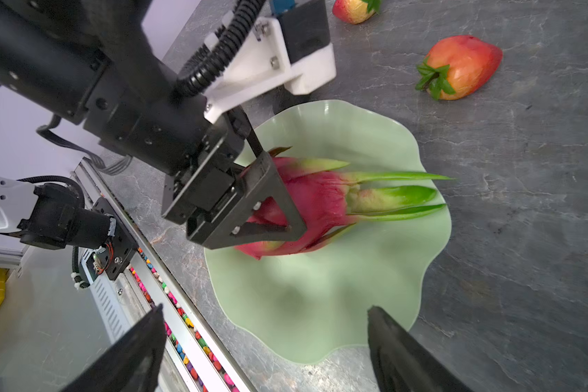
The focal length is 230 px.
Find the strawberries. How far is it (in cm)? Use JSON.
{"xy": [357, 4], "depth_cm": 31.3}
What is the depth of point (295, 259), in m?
0.262
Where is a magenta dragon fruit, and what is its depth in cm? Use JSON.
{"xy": [318, 196], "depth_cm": 20.1}
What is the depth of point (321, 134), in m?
0.258
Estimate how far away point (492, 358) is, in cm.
17.3
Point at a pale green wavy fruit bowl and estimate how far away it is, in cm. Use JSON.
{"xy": [325, 293], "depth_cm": 23.1}
